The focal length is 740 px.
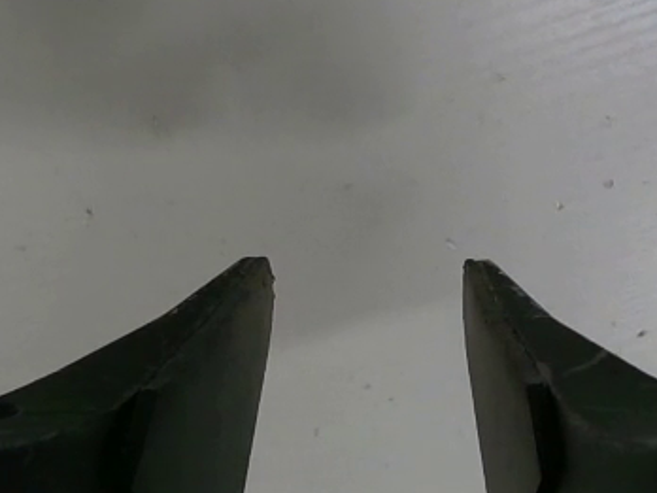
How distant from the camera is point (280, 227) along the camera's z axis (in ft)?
0.638

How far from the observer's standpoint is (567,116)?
0.558 ft

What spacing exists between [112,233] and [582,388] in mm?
143

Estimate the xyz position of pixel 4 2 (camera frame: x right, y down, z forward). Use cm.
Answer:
(-6.6, -5.0, 15.3)

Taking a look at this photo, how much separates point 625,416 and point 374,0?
108 millimetres

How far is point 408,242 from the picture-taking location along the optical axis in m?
0.198

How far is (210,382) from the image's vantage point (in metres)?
0.108

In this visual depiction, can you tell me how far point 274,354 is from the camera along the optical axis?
22.8 cm

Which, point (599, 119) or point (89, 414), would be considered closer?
point (89, 414)

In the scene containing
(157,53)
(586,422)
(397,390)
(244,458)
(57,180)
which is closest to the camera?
(586,422)

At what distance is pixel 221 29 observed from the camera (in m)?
0.157

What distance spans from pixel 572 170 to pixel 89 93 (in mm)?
117

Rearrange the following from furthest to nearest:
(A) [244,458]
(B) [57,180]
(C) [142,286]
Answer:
(C) [142,286] > (B) [57,180] > (A) [244,458]

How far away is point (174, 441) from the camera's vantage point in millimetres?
92

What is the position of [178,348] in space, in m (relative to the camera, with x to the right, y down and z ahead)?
(-0.019, 0.013, 0.100)

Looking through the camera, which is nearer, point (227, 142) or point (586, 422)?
point (586, 422)

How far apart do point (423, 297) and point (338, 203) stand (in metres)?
0.042

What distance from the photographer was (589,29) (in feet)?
0.509

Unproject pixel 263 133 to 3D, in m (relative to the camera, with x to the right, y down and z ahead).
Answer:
(-0.015, -0.027, 0.174)

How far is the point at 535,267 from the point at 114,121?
0.383ft

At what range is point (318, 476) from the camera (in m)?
0.275

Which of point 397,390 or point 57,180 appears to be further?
point 397,390
